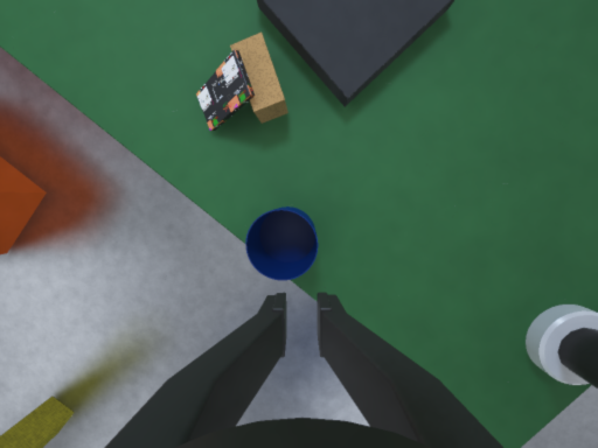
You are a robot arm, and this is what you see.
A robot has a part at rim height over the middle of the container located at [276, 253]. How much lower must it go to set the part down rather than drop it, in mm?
58

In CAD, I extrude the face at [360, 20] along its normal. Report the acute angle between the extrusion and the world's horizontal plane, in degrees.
90

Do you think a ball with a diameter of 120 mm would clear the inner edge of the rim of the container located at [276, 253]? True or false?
false

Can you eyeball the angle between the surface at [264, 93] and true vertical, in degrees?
90

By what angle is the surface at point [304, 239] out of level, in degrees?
0

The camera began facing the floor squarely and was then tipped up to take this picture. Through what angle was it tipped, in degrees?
7

